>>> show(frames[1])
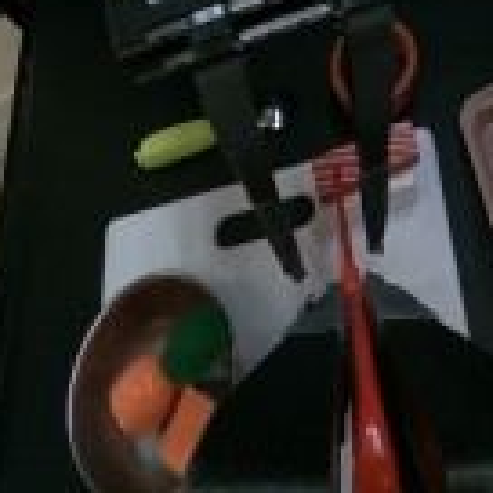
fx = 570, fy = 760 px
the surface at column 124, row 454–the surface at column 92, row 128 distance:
27.0 centimetres
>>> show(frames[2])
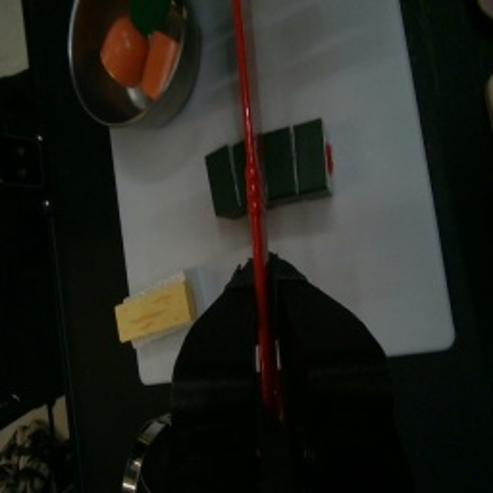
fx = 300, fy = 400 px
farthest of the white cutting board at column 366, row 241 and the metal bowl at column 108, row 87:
the metal bowl
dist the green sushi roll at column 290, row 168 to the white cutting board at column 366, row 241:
7.4 centimetres
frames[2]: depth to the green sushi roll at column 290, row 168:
21.1 centimetres
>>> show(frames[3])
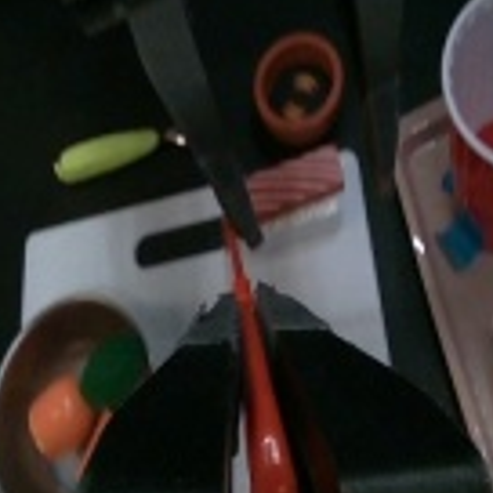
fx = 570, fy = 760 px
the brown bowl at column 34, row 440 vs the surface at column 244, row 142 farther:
the surface at column 244, row 142
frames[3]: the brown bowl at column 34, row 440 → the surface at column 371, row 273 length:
26.0 centimetres
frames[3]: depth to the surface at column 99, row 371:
38.6 centimetres
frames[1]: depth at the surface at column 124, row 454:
41.7 centimetres
